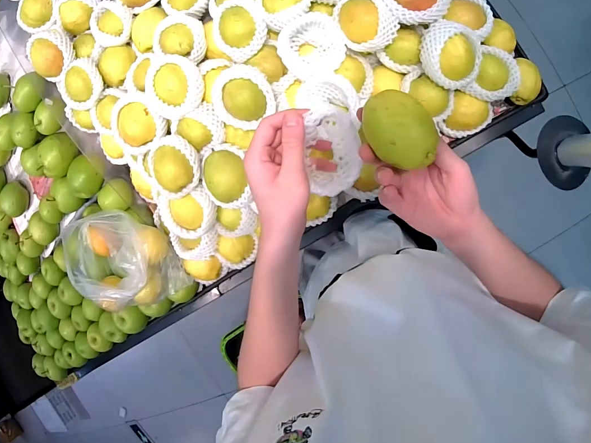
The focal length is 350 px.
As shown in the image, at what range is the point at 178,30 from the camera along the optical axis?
0.432 meters

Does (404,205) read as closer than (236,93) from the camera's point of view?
Yes

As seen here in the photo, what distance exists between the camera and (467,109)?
0.450 m

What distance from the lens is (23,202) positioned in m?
0.626

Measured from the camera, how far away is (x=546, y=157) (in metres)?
0.409

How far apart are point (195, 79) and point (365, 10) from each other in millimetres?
248

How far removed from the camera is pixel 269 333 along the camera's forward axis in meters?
0.395

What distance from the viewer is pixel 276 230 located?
1.130ft

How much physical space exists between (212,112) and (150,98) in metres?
0.099

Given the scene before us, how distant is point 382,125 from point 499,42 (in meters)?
0.334

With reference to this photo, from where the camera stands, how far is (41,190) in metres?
0.627

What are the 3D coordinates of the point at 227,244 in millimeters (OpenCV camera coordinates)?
(-115, 38, 575)

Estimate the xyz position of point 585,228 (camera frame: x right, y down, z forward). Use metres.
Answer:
(1.309, 0.011, 1.157)

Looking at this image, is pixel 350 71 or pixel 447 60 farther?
pixel 350 71

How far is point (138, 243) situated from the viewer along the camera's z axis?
0.533 m

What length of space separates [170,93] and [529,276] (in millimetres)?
533

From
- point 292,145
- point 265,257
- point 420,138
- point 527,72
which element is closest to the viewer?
point 420,138

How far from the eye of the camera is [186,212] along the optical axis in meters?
0.509

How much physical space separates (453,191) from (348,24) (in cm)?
26.2

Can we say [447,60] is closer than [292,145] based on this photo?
No

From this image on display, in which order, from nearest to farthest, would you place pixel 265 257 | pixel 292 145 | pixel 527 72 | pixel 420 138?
1. pixel 420 138
2. pixel 292 145
3. pixel 265 257
4. pixel 527 72

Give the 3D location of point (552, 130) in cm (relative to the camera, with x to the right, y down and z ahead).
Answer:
(38.3, -14.6, 40.0)

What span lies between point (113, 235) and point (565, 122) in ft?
2.555
